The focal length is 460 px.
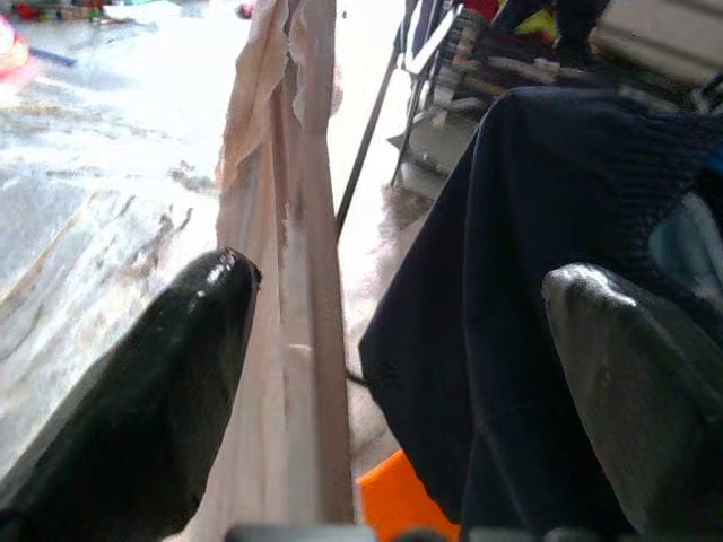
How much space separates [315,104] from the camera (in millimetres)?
133

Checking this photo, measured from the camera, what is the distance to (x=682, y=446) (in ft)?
0.201

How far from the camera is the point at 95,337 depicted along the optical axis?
2.768 feet

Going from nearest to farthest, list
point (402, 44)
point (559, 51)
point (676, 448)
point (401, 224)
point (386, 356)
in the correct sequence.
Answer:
point (676, 448) → point (386, 356) → point (402, 44) → point (559, 51) → point (401, 224)

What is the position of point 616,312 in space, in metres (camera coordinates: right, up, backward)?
(0.043, -0.008, -0.076)

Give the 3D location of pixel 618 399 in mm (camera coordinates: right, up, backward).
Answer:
(42, -22, -74)

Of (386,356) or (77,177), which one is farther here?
(77,177)

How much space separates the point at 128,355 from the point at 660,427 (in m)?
0.075

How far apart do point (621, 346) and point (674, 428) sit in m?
0.015

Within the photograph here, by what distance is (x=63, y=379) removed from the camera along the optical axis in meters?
0.784

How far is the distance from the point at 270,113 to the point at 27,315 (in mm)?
917

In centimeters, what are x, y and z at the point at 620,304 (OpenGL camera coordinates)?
(4.3, -0.6, -7.6)

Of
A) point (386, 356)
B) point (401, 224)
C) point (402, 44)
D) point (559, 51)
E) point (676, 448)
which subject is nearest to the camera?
point (676, 448)

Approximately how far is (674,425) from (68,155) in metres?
1.352

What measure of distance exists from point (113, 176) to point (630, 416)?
125.0cm

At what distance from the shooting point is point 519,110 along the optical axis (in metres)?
0.236

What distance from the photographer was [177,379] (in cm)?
6.3

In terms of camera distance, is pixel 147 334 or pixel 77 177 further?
pixel 77 177

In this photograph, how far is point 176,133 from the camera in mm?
1278

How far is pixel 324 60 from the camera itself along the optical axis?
132mm

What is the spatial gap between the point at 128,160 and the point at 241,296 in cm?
124.7

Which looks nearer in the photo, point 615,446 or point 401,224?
point 615,446

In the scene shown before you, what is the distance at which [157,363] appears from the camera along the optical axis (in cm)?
6.2
